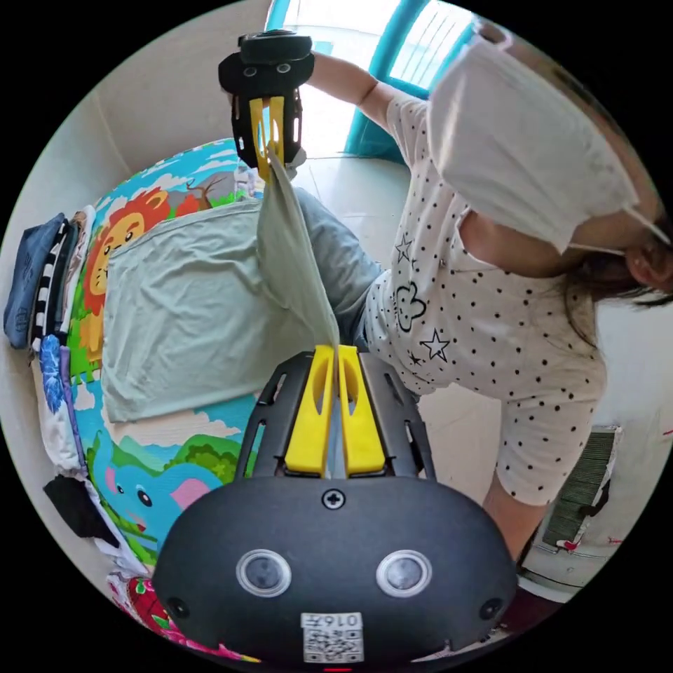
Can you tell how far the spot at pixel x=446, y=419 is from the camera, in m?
1.350 m.
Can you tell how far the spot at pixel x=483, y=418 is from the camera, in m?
1.435 m.
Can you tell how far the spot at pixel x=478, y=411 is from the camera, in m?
1.436 m.
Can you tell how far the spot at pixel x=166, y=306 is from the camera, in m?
0.381 m.
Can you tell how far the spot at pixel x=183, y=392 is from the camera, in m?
0.373 m.
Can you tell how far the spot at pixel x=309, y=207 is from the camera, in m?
0.569 m.
